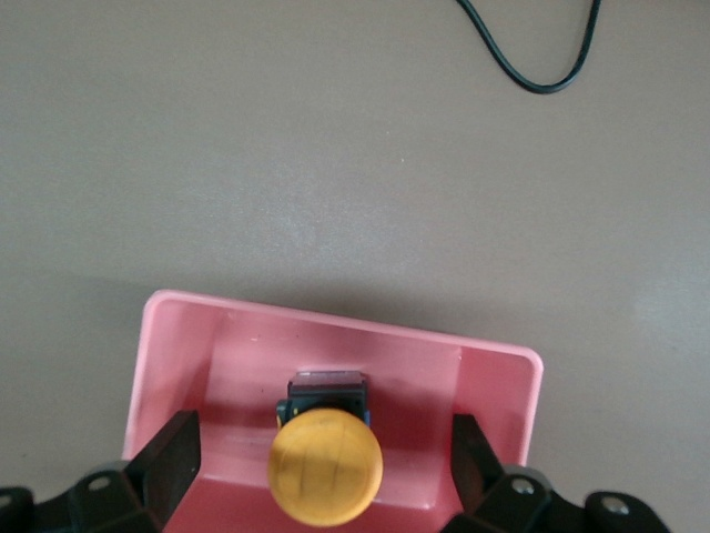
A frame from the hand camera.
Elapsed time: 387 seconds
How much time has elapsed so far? 387 seconds have elapsed.
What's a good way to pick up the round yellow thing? Grip it gently by its sides.
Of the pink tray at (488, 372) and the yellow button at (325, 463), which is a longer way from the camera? pink tray
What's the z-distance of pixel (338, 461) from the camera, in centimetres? 14.0
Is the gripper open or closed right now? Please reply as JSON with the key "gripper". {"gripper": "open"}
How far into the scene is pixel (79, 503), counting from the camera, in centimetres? 9.9
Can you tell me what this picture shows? A robot gripper's two black fingers reach in over a pink bin holding a round yellow object and a small dark item, on a plain grey surface with a dark cable near the top.
